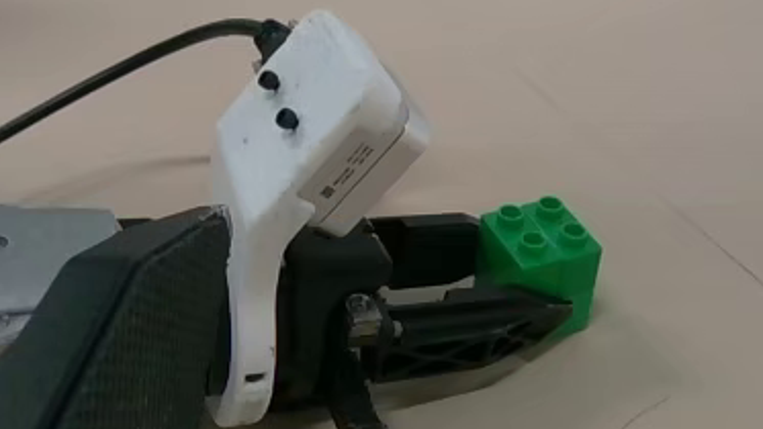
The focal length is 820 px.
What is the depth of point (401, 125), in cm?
19.0
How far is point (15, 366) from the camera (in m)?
0.062
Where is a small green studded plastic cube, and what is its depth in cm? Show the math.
Location: (539, 250)
Edges: (480, 259), (598, 269)
Apparent span = √((598 - 480)² + (269 - 259)²) = 118 px
Real span ≈ 3.8 cm
Distance from the camera = focal length · real span / apparent span = 820 · 3.8 / 118 = 26.4 cm
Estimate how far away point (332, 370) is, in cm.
22.5
